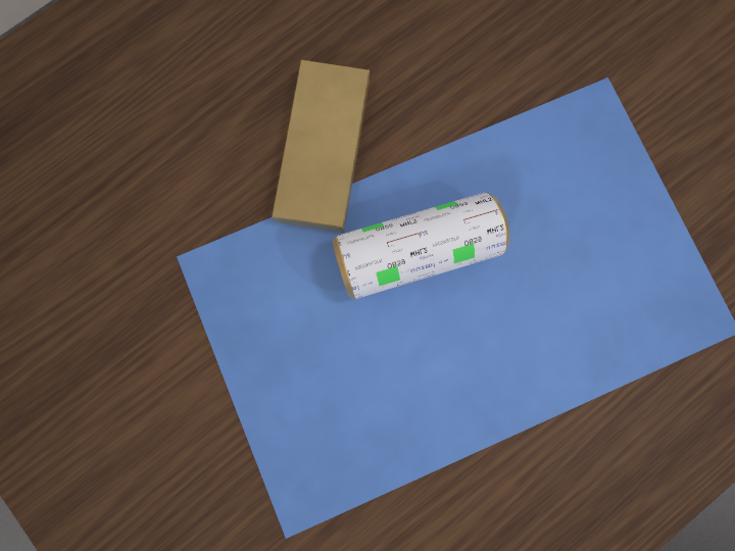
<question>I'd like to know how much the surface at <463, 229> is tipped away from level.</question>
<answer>~3°.</answer>
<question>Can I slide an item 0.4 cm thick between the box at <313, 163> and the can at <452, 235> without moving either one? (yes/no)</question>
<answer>Yes.</answer>
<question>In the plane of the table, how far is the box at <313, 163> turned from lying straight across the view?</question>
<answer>~81°.</answer>
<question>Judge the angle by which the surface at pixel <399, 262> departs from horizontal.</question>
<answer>~26°.</answer>
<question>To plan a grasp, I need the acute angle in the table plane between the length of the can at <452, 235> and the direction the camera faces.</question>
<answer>~71°.</answer>
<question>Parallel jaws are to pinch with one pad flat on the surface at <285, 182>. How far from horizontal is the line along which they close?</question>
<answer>~90°.</answer>
